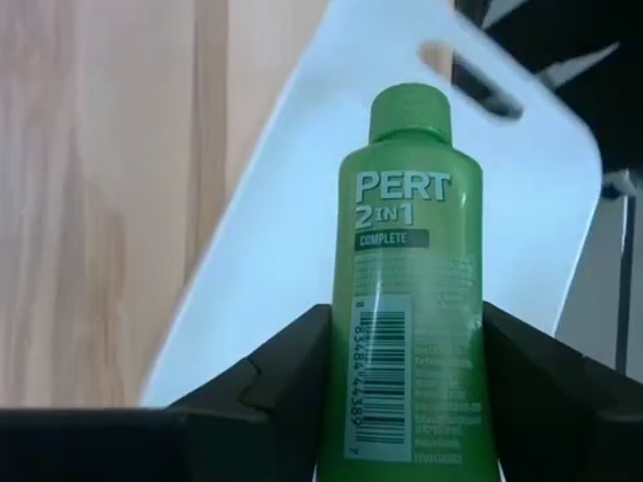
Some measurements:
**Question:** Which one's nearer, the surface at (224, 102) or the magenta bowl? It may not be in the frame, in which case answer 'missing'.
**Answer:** missing

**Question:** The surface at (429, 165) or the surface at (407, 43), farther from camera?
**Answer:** the surface at (407, 43)

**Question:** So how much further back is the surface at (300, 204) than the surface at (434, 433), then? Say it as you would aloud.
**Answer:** fourteen centimetres

